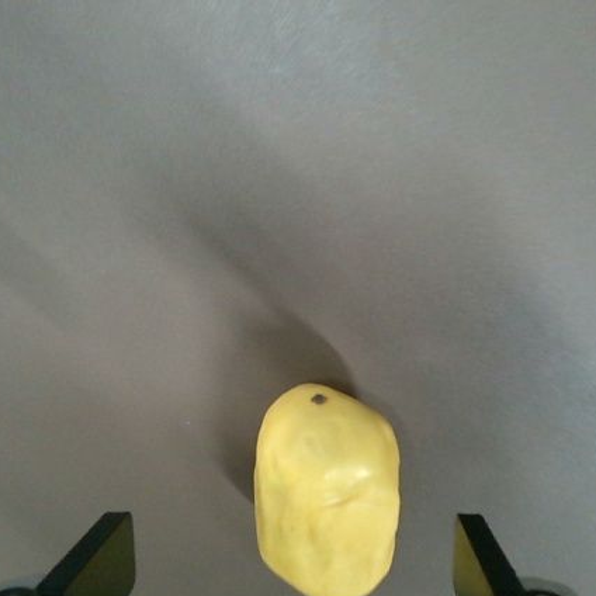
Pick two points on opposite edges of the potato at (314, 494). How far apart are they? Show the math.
Physical size: about 4.7 cm
Opposite edges: (253, 494), (399, 494)
Size in pixels = 399 - 253 = 146 px
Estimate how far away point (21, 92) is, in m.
0.175
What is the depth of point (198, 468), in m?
0.225
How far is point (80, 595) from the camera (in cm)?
12.0
